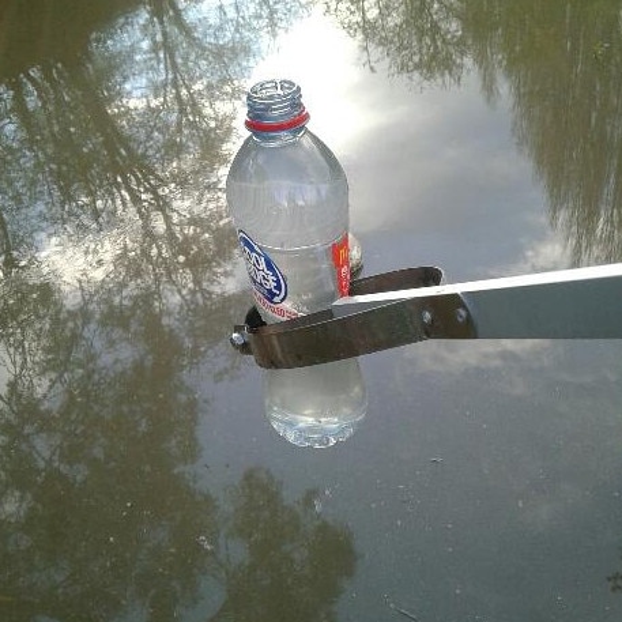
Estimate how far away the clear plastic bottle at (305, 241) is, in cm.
41.9
